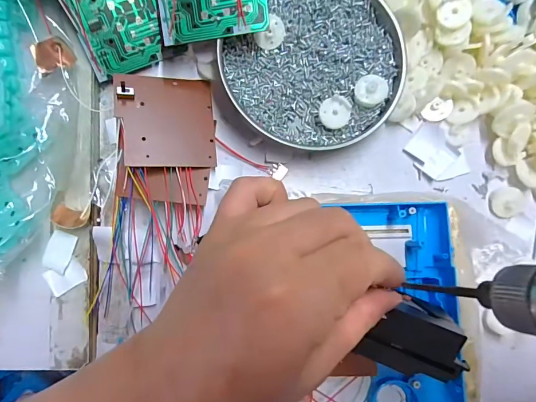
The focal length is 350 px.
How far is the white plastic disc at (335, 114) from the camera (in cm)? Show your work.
Opposite edges: (335, 94), (335, 130)
True size ≈ 2.7 cm
Size in pixels = 130 − 94 = 36 px
Depth = focal length × true size ÷ size in pixels = 350 × 2.7 ÷ 36 = 26.3 cm
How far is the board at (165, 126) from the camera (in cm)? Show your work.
Opposite edges: (114, 114), (213, 114)
True size ≈ 7.4 cm
Size in pixels = 213 − 114 = 99 px
Depth = focal length × true size ÷ size in pixels = 350 × 7.4 ÷ 99 = 26.2 cm
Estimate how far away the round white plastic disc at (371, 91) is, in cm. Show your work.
Opposite edges: (353, 91), (389, 91)
True size ≈ 2.6 cm
Size in pixels = 389 − 353 = 36 px
Depth = focal length × true size ÷ size in pixels = 350 × 2.6 ÷ 36 = 25.3 cm
